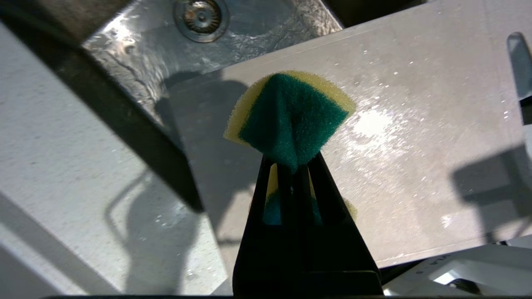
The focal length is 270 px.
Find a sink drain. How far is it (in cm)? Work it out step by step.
Position in the image: (200, 15)
Edges: (175, 21), (228, 21)
Size in the image = 228 − 175 = 53 px
True size ≈ 11.8 cm
Distance from the camera = focal length × true size ÷ size in the image = 270 × 11.8 ÷ 53 = 60.1 cm
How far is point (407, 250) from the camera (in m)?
0.292
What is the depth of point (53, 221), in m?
0.375
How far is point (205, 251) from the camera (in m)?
0.410
